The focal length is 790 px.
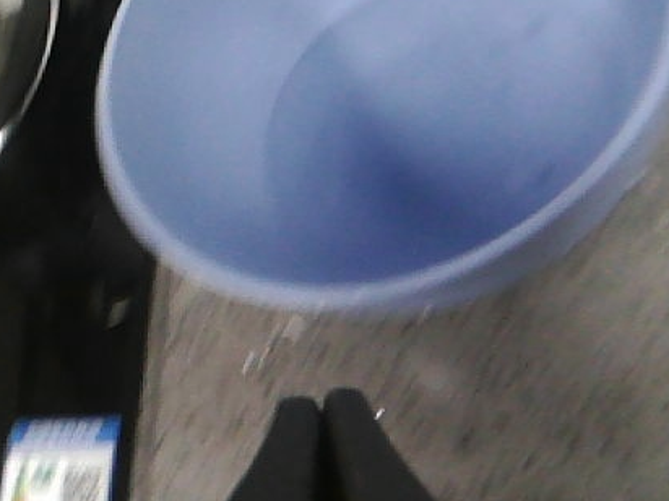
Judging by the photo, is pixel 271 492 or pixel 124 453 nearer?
pixel 271 492

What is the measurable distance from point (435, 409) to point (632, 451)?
5.0cm

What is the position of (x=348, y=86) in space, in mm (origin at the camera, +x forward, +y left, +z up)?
(245, -4, 51)

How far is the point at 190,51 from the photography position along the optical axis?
0.758 feet

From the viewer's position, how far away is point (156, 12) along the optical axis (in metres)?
0.22

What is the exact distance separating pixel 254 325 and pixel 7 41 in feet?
0.59

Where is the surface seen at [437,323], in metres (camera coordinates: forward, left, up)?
(0.226, -0.029, -0.021)

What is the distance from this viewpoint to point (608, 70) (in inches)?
8.35

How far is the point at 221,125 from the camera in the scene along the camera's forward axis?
23.6 cm

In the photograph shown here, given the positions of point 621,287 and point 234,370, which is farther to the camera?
point 234,370

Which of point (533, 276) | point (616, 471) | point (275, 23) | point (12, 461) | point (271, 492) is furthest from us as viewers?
point (12, 461)

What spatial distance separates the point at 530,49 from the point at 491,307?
7.5 centimetres

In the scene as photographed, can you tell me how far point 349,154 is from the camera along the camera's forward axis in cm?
24.0

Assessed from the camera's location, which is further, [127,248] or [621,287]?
[127,248]

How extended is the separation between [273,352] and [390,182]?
2.51 inches

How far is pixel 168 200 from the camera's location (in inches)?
8.07

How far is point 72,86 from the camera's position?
326mm

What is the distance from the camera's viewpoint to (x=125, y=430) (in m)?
0.26

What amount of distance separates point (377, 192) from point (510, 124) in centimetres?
4.3

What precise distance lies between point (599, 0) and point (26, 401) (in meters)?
0.22

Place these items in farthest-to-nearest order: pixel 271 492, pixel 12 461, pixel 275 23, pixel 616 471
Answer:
pixel 12 461 → pixel 275 23 → pixel 616 471 → pixel 271 492

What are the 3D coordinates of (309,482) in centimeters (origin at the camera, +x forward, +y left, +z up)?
(8.8, 0.3, -2.6)

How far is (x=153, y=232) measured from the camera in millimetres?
186
